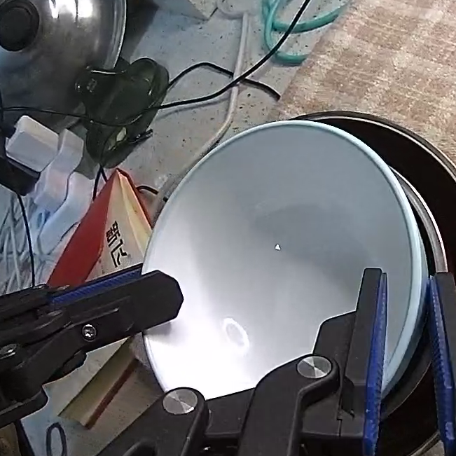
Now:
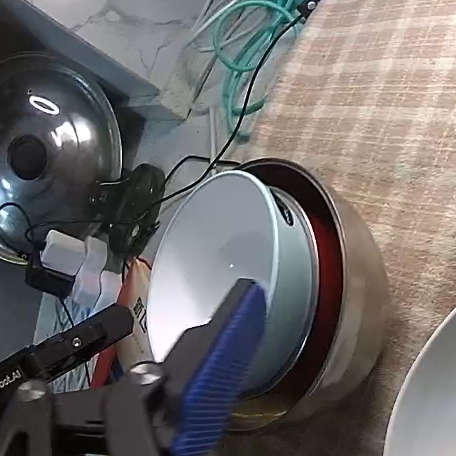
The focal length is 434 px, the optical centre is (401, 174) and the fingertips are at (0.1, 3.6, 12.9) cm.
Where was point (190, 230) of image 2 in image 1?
[237, 177]
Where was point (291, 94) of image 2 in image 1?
[366, 28]
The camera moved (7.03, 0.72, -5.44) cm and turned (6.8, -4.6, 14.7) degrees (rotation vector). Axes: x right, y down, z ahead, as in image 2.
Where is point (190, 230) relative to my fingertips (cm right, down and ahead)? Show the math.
Same point in image 1: (237, 177)
Lens distortion: too large to triangulate
Estimated depth ≈ 21.3 cm
Right of the camera ≈ -11.4 cm
Down from the camera ≈ 3.1 cm
Offset = (right, down, depth) - fingertips = (-11.4, 3.1, 21.3) - (0.1, 3.6, 12.9) = (-11.5, -0.5, 8.4) cm
Between the fingers? no
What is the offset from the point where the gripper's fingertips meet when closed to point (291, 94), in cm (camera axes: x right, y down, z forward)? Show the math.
Same point in image 1: (366, 28)
Lens distortion: small
Without the rotation = (366, 28) rotated by (-6.8, 4.6, -14.7) degrees = (373, 92)
Parallax in x = 373 - 291 = 82 px
Pixels from centre = 373 - 401 = -28 px
Depth = (focal length * move right - pixels from centre * move ahead) / parallax = (434 * 7.03 - (-28) * (-5.44)) / 82 = (3051.02 - 152.32) / 82 = 2898.7 / 82 = 35.3 cm
Right of the camera ≈ -9.3 cm
Down from the camera ≈ -6.7 cm
Offset = (right, down, depth) - fingertips = (-9.3, -6.7, 35.3) - (0.1, 3.6, 12.9) = (-9.4, -10.3, 22.4) cm
Between the fingers? no
